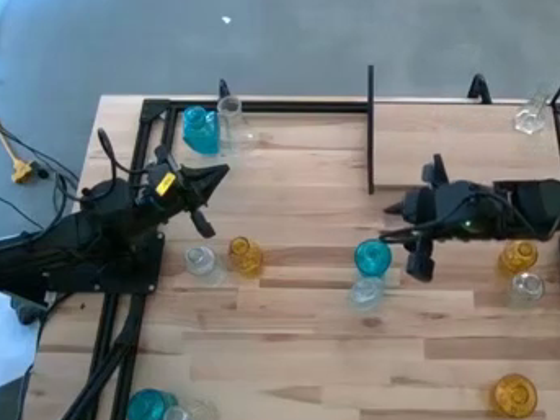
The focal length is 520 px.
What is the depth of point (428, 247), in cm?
80.4
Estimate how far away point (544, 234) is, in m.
0.710
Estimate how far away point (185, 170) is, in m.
0.890
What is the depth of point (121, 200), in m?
0.791
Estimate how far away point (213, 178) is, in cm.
90.5
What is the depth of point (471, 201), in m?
0.682
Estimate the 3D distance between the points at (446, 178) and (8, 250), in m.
0.722
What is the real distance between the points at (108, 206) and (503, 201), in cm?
58.2
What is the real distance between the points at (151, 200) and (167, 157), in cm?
7.9
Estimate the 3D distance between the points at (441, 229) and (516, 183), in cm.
12.6
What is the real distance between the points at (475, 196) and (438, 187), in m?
0.150
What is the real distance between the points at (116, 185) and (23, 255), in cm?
21.2
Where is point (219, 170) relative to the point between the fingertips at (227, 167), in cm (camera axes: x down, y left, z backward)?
0.6, 1.2, 1.1
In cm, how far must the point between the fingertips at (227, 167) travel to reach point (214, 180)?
3.5
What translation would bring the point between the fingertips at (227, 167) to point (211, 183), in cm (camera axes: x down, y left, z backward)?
2.9, 2.3, 2.1
